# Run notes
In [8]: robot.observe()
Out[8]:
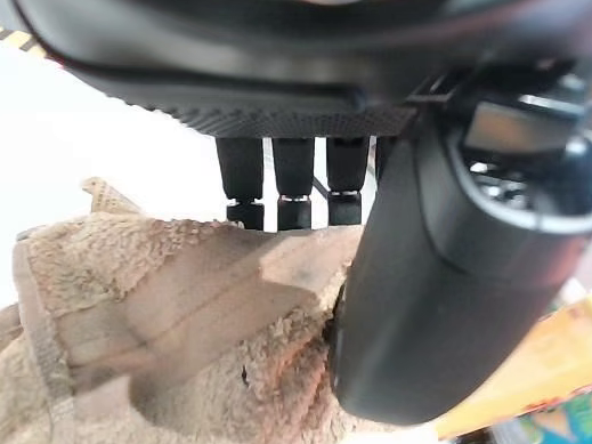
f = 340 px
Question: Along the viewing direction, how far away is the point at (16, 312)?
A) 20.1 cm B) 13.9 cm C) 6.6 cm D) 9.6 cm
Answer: B

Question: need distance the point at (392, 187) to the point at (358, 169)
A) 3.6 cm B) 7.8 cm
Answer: B

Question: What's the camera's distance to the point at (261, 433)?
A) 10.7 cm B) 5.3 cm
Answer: A

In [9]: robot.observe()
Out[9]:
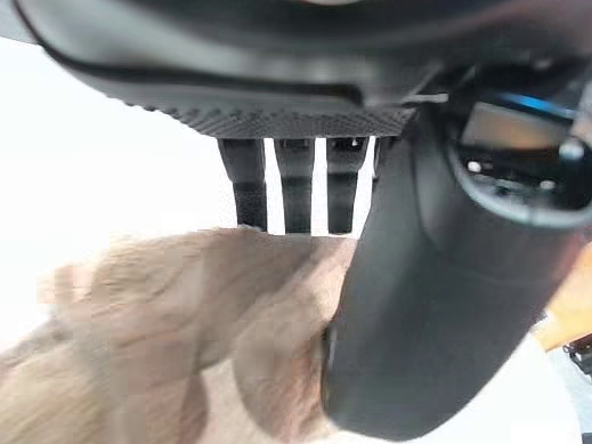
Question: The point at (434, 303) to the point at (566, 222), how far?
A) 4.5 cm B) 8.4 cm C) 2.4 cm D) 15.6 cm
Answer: C

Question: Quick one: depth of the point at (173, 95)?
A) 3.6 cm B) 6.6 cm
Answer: B

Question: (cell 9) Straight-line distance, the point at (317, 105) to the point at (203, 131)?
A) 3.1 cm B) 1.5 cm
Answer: A

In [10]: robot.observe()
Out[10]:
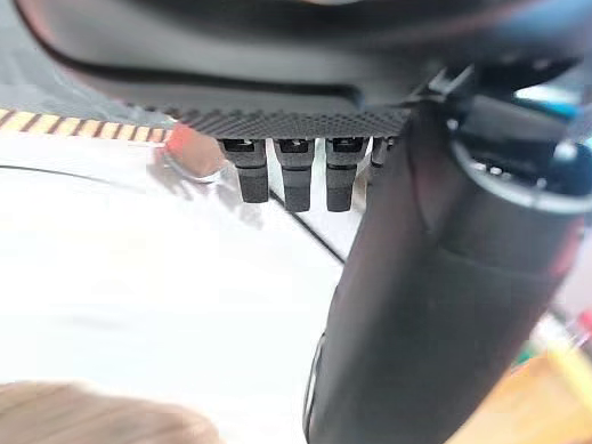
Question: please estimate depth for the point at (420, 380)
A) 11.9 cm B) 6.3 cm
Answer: B

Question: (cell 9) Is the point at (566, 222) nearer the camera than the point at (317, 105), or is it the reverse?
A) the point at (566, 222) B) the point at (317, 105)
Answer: A

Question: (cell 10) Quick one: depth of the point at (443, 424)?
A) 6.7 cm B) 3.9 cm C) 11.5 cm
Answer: A

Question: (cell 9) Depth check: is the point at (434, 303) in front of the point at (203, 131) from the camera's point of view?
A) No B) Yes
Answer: B

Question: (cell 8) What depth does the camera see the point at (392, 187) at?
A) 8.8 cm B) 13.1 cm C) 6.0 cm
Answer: C

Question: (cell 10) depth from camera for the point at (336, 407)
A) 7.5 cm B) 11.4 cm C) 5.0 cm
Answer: A

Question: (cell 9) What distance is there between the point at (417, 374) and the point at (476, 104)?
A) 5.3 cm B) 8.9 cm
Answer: A

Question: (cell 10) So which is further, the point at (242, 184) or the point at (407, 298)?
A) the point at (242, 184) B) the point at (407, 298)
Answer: A

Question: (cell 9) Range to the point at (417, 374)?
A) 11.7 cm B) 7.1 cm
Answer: B

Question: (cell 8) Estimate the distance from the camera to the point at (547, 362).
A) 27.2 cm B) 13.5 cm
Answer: A

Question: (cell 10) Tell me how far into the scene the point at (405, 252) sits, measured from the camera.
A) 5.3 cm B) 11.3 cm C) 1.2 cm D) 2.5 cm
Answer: A

